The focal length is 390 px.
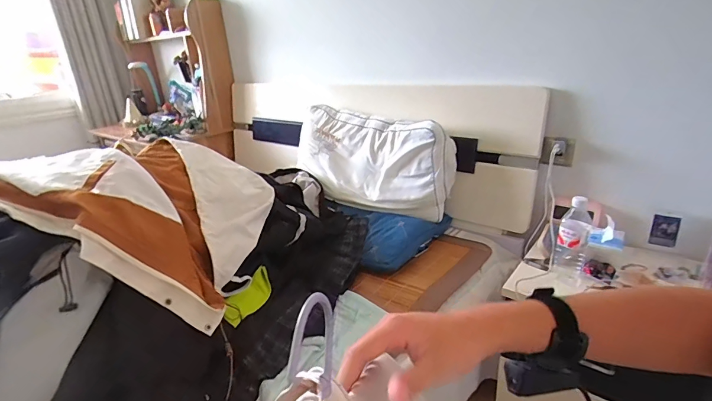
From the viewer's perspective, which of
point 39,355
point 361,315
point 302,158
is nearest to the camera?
point 39,355

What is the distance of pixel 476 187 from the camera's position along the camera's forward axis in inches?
55.78

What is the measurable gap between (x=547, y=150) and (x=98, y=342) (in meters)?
1.29

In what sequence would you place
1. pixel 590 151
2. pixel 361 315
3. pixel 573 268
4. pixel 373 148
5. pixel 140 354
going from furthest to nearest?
pixel 373 148 → pixel 590 151 → pixel 573 268 → pixel 361 315 → pixel 140 354

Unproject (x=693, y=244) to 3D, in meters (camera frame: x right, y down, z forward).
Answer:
(0.933, 0.122, 1.078)

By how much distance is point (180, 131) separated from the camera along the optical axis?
6.522 feet

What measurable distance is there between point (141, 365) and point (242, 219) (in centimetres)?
32.0

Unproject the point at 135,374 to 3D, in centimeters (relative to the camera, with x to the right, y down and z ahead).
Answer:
(-36.0, 28.4, 63.6)

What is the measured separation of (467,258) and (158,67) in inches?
88.73

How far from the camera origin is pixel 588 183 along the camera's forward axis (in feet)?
3.85

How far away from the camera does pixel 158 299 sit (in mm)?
673

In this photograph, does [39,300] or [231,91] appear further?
[231,91]

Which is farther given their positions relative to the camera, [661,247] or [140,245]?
[661,247]

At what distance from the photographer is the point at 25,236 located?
63.7 cm

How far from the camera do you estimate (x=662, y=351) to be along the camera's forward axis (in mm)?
399

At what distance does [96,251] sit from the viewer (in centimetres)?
63.0

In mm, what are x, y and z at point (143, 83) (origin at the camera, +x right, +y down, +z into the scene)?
(-1324, -731, 2426)

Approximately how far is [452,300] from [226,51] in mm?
1704

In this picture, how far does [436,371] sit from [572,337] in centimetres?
14.5

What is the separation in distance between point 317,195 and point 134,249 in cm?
82.5

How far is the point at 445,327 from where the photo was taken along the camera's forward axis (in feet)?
1.17

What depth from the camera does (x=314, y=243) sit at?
110.9 cm

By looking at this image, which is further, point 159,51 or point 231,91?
point 159,51
